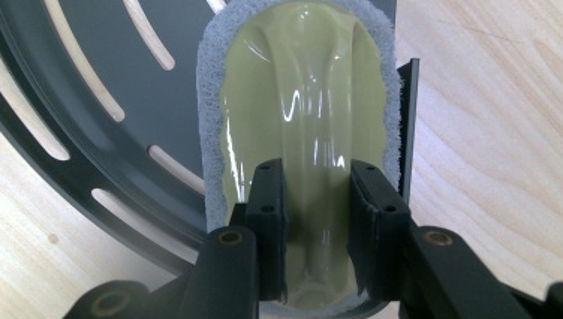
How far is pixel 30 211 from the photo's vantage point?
19.2 cm

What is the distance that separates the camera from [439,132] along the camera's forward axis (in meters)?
0.18

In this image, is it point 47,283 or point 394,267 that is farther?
point 47,283

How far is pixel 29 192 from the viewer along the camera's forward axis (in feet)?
0.62

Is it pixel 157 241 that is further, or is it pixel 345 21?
pixel 157 241

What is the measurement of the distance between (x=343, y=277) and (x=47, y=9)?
0.20m

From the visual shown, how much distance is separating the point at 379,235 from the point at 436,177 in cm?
12.7

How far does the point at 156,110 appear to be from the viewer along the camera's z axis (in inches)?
7.16

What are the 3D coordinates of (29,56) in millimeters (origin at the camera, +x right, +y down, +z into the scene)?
(-138, -57, 180)

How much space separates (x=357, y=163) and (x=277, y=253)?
3.8cm

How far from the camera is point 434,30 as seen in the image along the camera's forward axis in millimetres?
171

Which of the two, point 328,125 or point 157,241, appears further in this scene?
point 157,241

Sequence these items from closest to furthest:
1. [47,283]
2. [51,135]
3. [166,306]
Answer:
[166,306], [51,135], [47,283]

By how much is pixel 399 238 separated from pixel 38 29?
0.686ft

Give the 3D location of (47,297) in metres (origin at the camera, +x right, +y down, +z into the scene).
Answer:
(-0.144, 0.085, 0.199)

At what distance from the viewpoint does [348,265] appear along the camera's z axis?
0.09 metres

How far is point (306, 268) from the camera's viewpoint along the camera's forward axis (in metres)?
0.09

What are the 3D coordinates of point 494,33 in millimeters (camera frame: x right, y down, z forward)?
(112, -66, 170)

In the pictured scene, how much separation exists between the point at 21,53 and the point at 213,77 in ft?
0.47

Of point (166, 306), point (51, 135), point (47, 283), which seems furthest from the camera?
point (47, 283)

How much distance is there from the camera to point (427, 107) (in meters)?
0.18

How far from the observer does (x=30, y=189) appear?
0.19 meters
